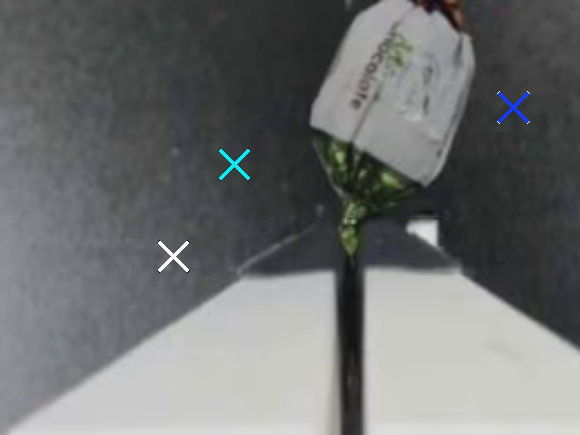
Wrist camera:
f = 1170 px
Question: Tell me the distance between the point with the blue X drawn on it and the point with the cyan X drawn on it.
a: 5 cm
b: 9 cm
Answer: b

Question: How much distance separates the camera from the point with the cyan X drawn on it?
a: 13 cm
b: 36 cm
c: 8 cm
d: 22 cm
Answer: b

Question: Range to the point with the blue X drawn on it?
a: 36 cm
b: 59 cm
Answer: a

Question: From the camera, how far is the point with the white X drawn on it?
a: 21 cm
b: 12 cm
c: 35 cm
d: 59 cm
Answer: c

